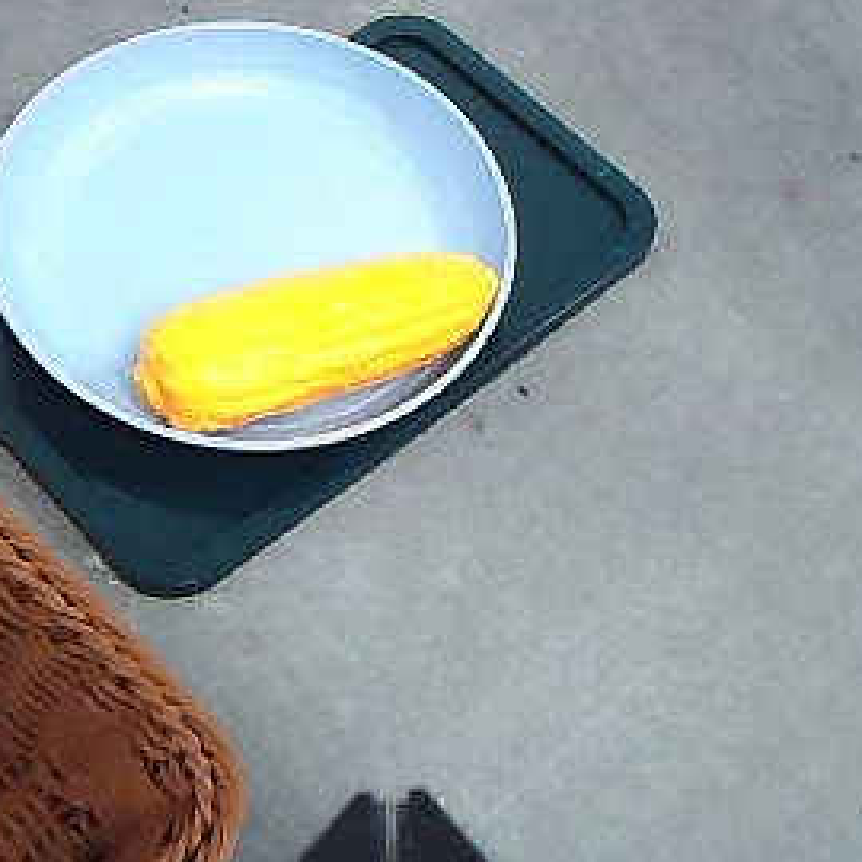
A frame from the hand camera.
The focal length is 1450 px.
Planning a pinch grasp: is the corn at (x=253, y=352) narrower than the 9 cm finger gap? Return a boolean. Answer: True
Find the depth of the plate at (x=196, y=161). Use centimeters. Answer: Approx. 60.1 cm.
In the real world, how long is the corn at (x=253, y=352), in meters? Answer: Approx. 0.139 m.
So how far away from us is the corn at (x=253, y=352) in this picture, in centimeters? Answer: Approx. 51.0 cm.
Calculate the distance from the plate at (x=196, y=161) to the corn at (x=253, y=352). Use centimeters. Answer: Approx. 13.1 cm.
